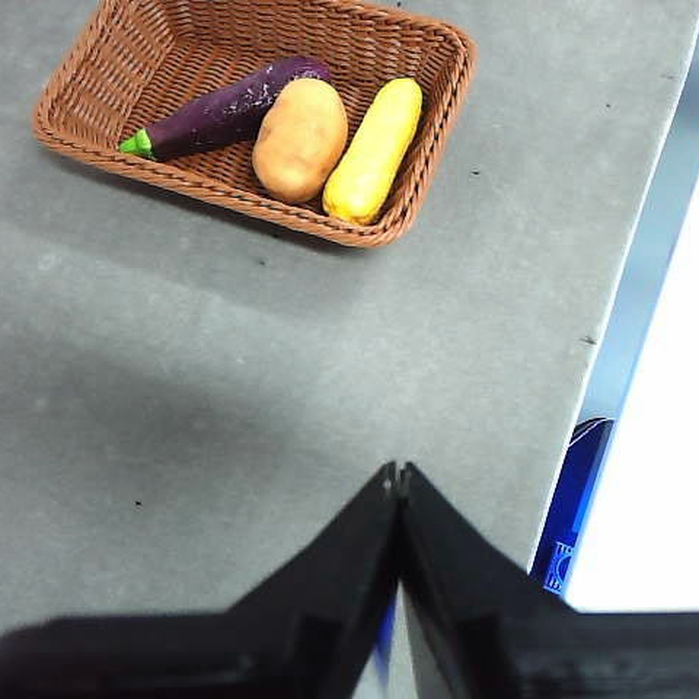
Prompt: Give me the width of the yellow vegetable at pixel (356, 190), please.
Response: approx. 3.6cm

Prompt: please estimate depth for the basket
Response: approx. 55.4cm

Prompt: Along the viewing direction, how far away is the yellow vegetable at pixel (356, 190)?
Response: approx. 44.7cm

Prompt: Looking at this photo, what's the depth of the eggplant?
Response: approx. 50.3cm

